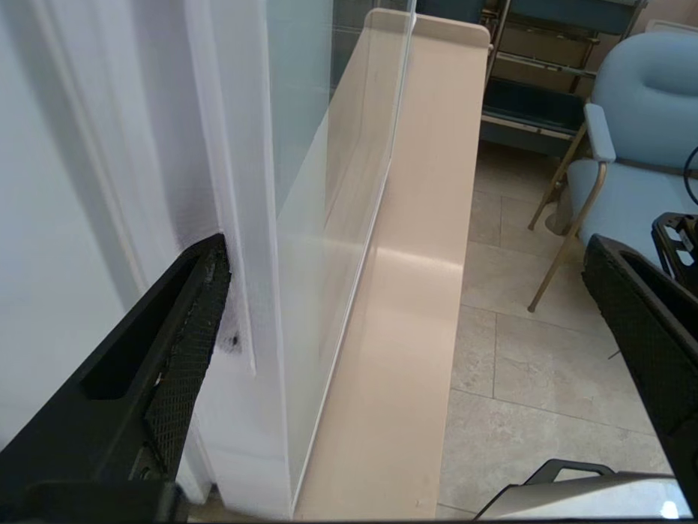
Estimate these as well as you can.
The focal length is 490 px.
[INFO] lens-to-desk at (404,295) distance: 44.5cm
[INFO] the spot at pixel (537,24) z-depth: 177.3cm
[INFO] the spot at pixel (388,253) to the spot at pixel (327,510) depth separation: 17.5cm
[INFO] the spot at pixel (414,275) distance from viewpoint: 46.4cm
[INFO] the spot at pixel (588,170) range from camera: 140.6cm
